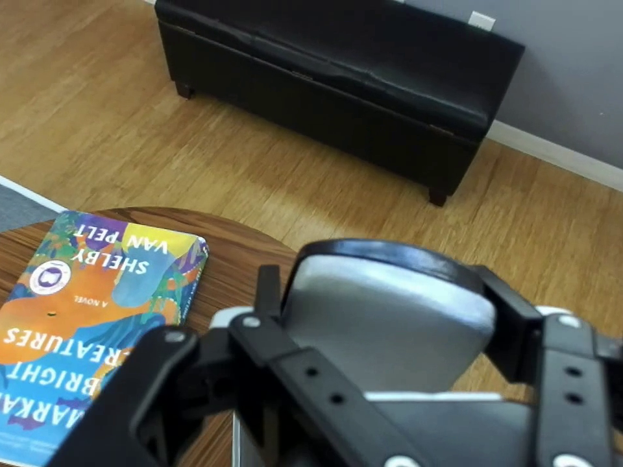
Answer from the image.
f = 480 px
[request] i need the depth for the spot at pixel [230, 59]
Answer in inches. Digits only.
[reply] 63.2
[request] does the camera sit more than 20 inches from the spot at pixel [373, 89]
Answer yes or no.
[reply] Yes
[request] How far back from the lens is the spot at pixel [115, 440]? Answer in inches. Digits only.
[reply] 3.2
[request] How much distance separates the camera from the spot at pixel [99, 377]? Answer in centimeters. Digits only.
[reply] 38.7
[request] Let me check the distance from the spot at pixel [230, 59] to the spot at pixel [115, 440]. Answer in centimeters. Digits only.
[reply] 166.7
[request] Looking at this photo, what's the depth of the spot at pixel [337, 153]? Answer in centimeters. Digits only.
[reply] 178.6
